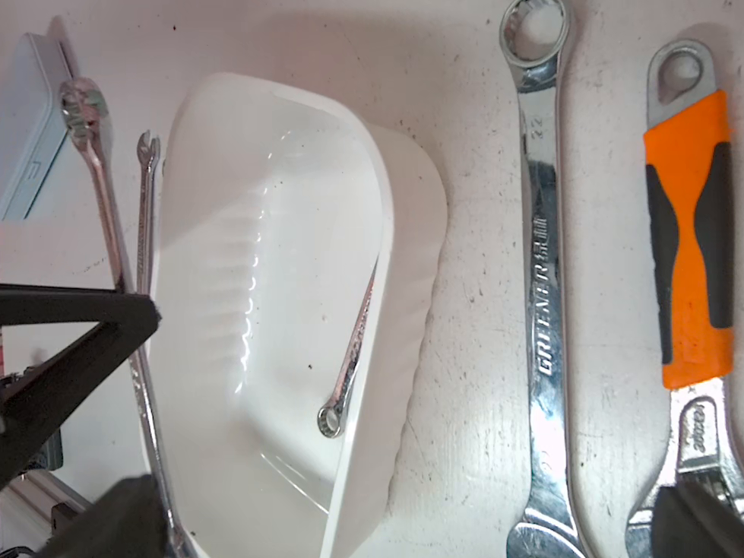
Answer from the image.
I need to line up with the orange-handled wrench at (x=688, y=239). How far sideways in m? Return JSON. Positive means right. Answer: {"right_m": 0.098}
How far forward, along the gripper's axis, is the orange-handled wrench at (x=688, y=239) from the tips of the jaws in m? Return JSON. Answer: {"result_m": 0.105}
